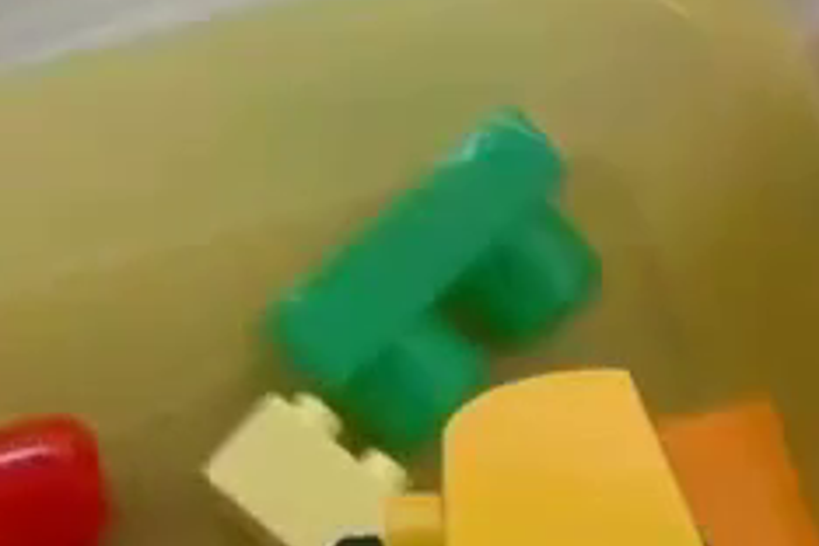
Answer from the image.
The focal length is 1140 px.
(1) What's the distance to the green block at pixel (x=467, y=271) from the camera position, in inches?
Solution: 8.3 inches or so.
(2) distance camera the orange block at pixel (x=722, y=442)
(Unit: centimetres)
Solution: Estimated at 20.2 centimetres.
